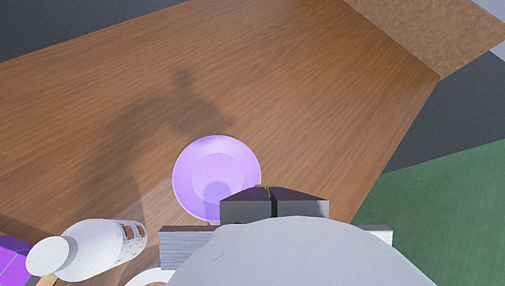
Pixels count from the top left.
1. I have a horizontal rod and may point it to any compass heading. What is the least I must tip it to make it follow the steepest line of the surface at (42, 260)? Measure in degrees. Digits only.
0
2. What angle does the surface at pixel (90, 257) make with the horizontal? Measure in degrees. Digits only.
63
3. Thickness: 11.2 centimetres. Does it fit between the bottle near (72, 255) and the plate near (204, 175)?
nope
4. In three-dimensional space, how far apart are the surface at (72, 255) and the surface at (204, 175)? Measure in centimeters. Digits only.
22.9
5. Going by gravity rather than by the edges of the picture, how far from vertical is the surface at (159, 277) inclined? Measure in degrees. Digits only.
90
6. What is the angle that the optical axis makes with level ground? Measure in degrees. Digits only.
64
